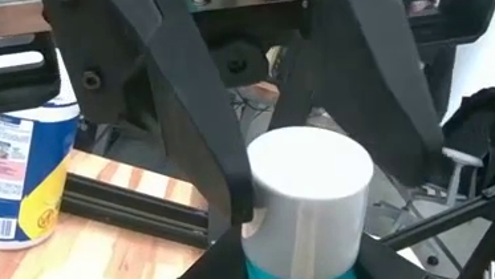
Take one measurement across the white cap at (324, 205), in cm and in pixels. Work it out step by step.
True size ≈ 1.8 cm
Edge pixels: (257, 201), (365, 208)
Size in pixels = √((365 − 257)² + (208 − 201)²) = 108 px
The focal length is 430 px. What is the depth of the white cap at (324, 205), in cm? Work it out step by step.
Distance from the camera = focal length × true size ÷ size in pixels = 430 × 1.8 ÷ 108 = 7.2 cm
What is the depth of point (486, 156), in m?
2.45
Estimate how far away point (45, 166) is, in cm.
45.3
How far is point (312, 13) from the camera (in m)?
0.12
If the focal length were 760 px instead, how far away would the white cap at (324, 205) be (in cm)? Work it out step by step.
Distance from the camera = focal length × true size ÷ size in pixels = 760 × 1.8 ÷ 108 = 12.7 cm
